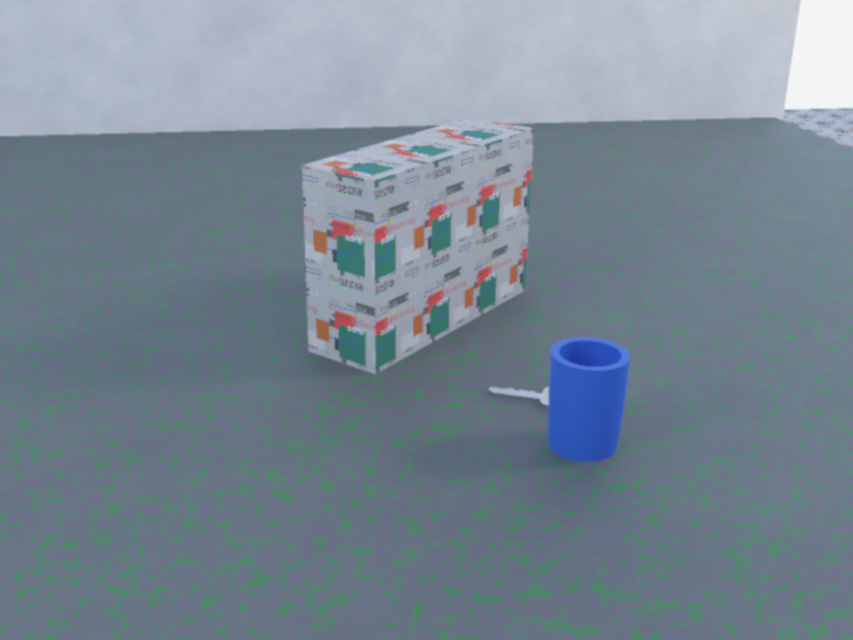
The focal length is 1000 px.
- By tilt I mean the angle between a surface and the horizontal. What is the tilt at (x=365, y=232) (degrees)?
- 90°
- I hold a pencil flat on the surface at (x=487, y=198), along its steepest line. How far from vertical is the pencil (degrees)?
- 0°
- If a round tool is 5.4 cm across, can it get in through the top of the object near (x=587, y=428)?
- No
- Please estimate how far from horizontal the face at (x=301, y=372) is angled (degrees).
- 0°
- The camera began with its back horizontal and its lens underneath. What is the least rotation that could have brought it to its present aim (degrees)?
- 67°
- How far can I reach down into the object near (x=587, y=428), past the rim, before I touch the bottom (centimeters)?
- 5.1 cm
